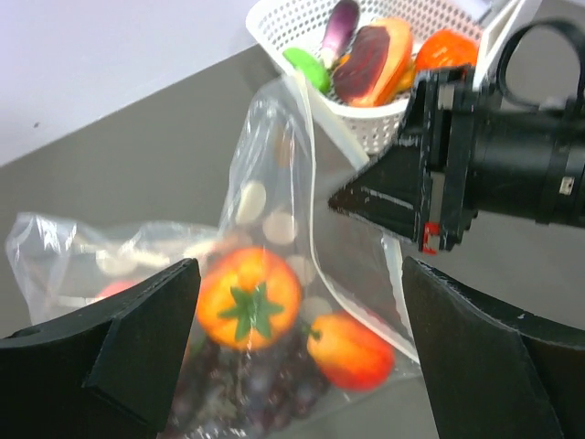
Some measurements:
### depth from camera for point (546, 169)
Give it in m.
0.166

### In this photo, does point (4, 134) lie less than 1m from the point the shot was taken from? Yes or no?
yes

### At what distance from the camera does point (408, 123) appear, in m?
0.200

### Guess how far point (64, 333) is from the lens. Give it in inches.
2.8

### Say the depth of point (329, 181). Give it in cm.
42.8

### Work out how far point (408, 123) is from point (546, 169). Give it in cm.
7.1

